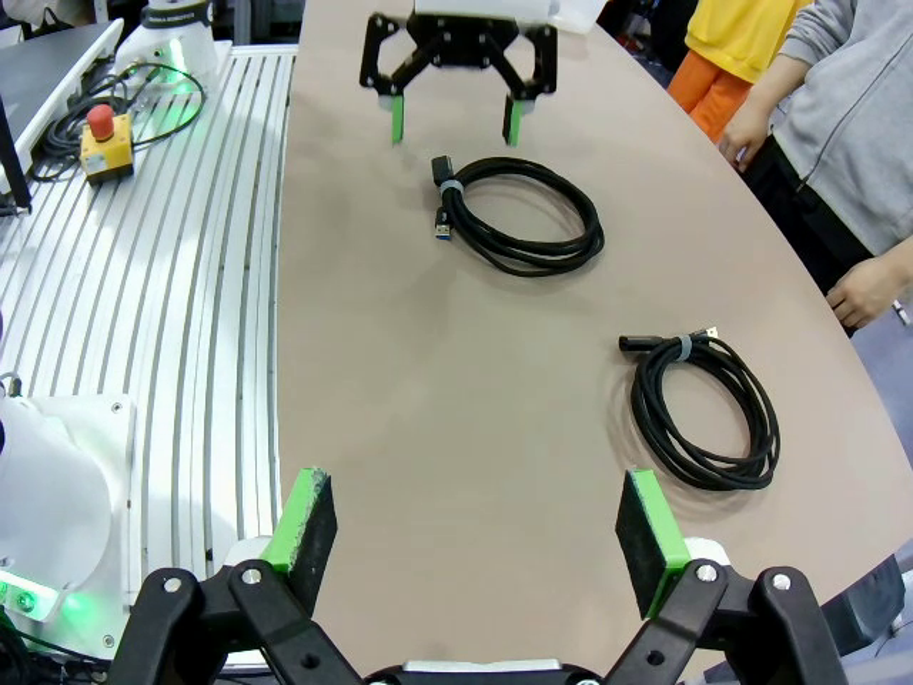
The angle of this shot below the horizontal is 52°.
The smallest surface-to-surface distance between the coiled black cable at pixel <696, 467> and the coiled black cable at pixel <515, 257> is 72 millimeters.
